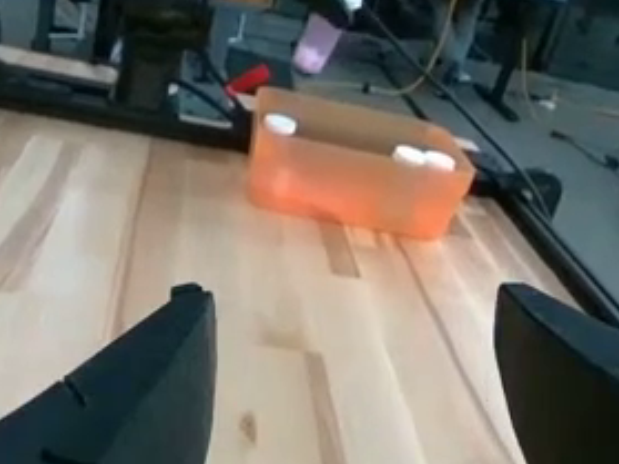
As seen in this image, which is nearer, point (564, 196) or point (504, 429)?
point (504, 429)

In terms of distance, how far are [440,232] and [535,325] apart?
0.521 m

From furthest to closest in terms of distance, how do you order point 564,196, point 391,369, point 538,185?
point 564,196 → point 538,185 → point 391,369

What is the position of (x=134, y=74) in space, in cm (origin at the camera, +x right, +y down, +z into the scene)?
(-15.9, -14.3, 65.3)

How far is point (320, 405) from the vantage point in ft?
1.284

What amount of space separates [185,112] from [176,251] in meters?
0.222

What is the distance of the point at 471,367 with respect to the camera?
460mm

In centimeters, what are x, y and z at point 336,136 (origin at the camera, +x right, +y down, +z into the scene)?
(2.4, -8.8, 66.6)

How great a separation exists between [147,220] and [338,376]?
0.190 m

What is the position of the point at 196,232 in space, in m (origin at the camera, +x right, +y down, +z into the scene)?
(-0.082, -0.001, 0.525)

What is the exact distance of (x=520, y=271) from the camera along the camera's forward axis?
0.601m

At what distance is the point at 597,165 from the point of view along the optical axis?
13.007 feet

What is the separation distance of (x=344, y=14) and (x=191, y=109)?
25.7 centimetres

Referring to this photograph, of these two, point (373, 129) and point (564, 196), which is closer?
point (373, 129)

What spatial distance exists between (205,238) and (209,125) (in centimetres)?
18.0

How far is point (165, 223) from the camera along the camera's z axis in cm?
52.7

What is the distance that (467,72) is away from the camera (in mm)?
4679

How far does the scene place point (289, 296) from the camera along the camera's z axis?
1.570 ft

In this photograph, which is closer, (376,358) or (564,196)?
(376,358)

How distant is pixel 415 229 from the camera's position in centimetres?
60.1

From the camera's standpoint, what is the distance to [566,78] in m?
4.940

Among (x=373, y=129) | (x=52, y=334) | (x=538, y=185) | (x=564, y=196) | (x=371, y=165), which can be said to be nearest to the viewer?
(x=52, y=334)

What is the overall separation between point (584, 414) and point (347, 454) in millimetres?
297
